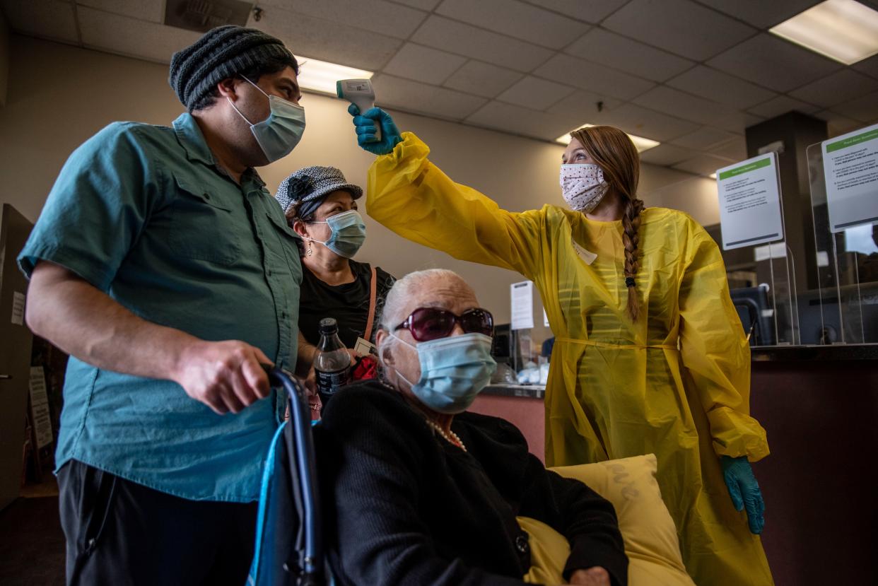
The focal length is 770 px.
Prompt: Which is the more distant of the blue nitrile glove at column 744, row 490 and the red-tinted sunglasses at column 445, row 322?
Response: the blue nitrile glove

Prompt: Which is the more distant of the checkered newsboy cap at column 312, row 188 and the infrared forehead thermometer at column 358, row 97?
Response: the checkered newsboy cap

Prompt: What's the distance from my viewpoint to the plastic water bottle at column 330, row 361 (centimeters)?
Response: 140.4 centimeters

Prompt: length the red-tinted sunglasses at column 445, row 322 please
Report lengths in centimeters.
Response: 16.2 centimeters

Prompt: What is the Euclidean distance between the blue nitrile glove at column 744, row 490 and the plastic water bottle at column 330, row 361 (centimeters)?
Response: 87.2 centimeters

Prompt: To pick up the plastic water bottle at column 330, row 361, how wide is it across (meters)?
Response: 0.064 meters

